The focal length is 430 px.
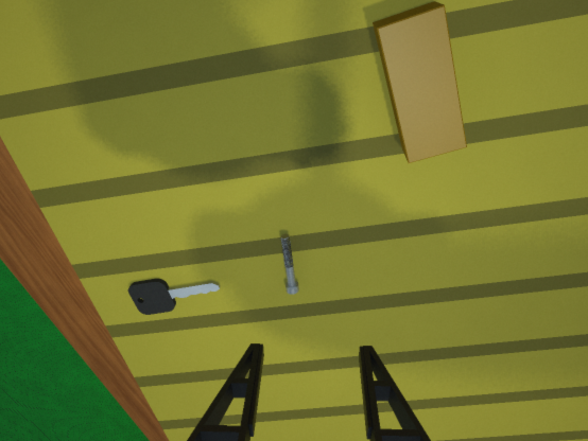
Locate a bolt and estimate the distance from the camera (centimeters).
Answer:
(289, 265), 24.2 centimeters

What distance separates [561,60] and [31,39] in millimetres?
234

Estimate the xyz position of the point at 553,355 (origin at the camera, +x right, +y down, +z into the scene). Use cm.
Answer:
(16.7, 8.7, 27.5)

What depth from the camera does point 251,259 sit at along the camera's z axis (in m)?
0.25

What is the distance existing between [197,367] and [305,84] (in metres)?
0.21

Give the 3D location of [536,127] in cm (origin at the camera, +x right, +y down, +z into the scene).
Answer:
(11.4, -4.4, 19.9)

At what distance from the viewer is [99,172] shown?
0.741 feet

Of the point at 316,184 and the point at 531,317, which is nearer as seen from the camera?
the point at 316,184

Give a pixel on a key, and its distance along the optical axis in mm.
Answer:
(163, 295), 263 mm

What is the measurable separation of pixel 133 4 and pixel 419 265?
0.631ft

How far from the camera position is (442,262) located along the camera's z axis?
0.795ft

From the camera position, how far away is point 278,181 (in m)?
0.22

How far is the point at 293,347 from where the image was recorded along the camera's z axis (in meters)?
0.28

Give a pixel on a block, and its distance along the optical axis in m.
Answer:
(421, 81), 0.174 m

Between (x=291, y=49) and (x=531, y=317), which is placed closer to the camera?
(x=291, y=49)

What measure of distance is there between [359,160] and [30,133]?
0.16 metres

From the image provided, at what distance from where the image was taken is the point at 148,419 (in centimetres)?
33.5

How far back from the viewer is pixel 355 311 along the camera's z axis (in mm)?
265

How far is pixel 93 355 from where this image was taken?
30.1cm
